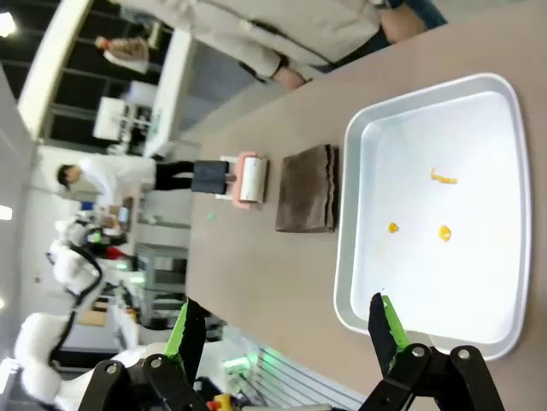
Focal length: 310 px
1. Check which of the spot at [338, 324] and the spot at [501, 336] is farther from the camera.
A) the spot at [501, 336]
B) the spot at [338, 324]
B
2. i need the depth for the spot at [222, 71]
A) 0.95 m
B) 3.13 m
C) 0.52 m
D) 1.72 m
B
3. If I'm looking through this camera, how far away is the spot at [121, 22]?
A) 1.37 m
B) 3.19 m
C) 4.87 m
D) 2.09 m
C
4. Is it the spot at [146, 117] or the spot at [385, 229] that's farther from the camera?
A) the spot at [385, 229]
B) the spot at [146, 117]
B
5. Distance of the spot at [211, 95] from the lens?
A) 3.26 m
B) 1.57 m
A
